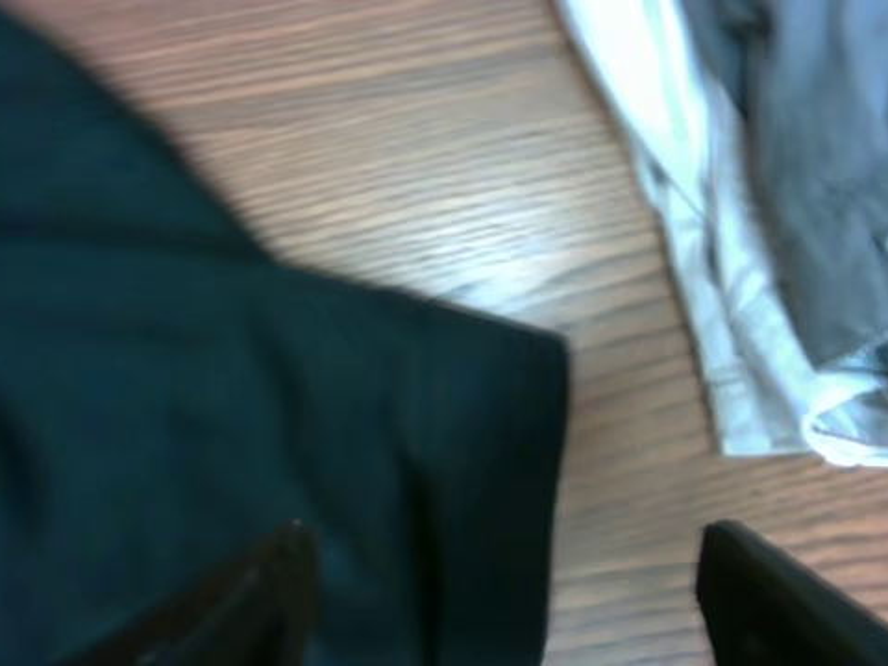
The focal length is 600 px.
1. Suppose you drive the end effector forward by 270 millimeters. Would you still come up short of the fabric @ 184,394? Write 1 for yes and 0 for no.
0
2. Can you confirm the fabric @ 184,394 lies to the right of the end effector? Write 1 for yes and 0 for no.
0
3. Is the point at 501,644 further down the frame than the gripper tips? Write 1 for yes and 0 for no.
1
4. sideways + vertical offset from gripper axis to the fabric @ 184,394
129 millimeters to the left / 51 millimeters down
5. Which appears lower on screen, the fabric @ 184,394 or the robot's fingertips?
the robot's fingertips
